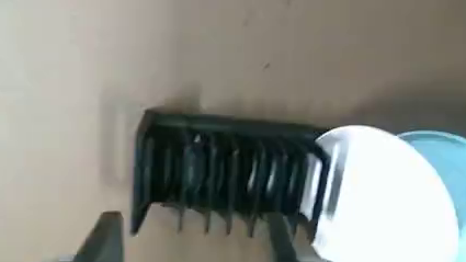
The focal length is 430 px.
In a straight line, how far is the rack located at (224,169) from the fingertips in centimeters?

33.1 cm

Sideways, where's the plates located at (415,211) compared to the fingertips in centimeters?

right: 21.4 cm

how far away is the plates located at (415,211) from the camera in this shot
Use centimeters.

44.4 cm

